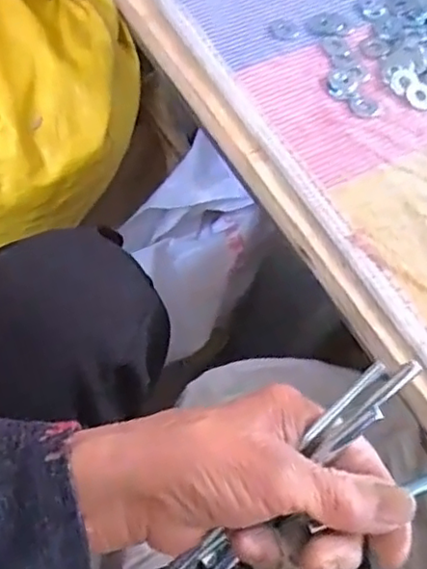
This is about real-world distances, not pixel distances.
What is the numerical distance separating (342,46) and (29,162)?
246 mm

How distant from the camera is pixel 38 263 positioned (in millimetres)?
367

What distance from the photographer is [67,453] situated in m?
0.281

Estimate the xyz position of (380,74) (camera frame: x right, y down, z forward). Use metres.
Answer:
(0.112, -0.142, 0.419)

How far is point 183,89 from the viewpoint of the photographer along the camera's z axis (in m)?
0.412

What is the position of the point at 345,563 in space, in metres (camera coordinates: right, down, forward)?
(0.054, 0.114, 0.286)

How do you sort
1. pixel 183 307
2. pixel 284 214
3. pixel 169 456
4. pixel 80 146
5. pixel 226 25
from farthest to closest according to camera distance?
1. pixel 183 307
2. pixel 80 146
3. pixel 226 25
4. pixel 284 214
5. pixel 169 456

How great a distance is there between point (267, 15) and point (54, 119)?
184 mm

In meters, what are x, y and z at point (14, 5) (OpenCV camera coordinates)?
(-0.170, -0.239, 0.501)

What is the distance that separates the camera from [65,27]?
0.518 m

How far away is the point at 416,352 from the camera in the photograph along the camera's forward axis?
341 millimetres

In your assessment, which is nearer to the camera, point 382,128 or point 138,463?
point 138,463

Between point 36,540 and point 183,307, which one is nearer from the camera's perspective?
point 36,540

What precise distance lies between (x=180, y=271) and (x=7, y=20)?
0.298 m

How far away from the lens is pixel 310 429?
0.302 meters

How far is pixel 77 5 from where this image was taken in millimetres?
529

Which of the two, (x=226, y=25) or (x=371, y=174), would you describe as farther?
(x=226, y=25)

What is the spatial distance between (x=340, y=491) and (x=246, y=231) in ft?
1.212

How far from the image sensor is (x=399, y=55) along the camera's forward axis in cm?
42.6

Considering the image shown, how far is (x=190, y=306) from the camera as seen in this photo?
0.649 m

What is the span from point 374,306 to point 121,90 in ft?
0.948

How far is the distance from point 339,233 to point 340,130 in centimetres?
7.7

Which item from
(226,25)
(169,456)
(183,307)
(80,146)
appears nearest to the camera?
(169,456)
